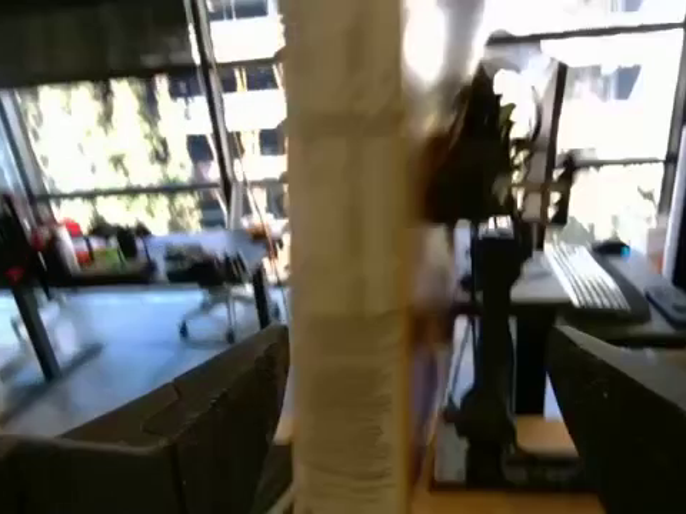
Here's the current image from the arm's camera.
Measured in 3D, the distance from the spot at x=39, y=339 to the spot at x=226, y=143 is 1.82m.
Given the spot at x=172, y=182 and the spot at x=39, y=339, the farther one from the lens is the spot at x=172, y=182.
In this image, the depth of the spot at x=226, y=143 is roughly 3.63m.
The distance from the camera to the spot at x=239, y=54 is 3.42m.
